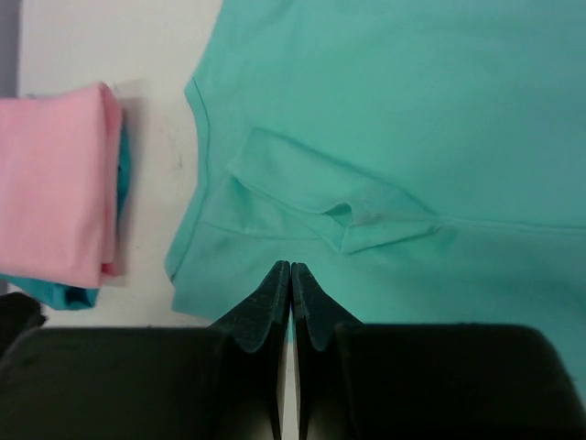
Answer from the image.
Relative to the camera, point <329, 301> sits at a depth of 0.098 m.
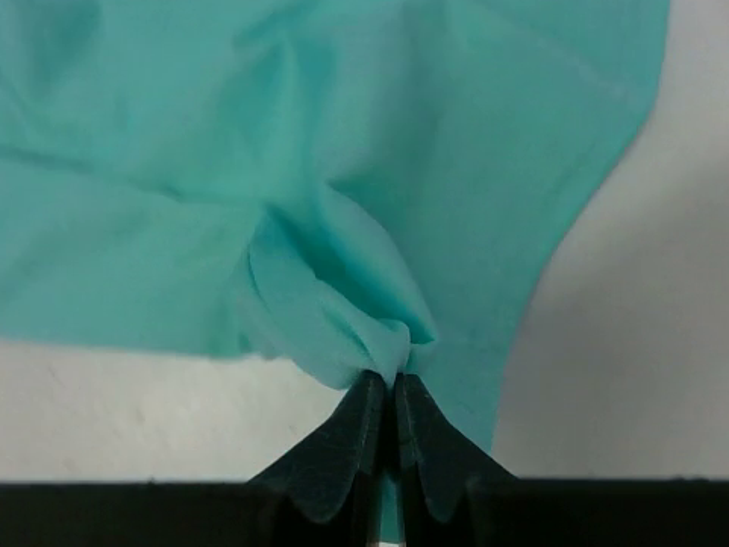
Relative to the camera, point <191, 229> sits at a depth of 0.253 m.
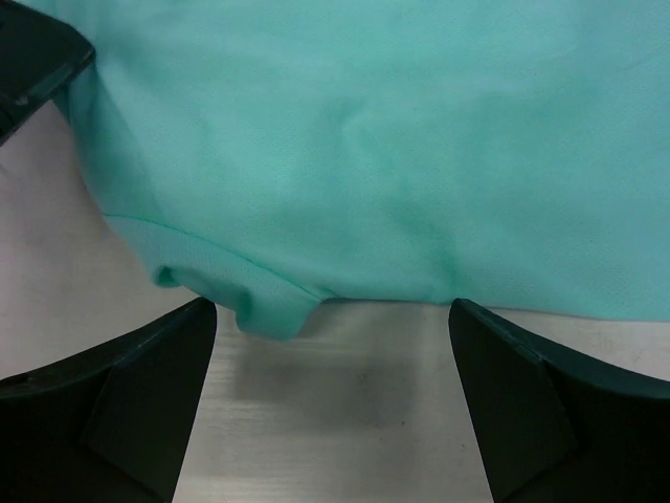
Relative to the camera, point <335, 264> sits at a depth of 0.172 m.
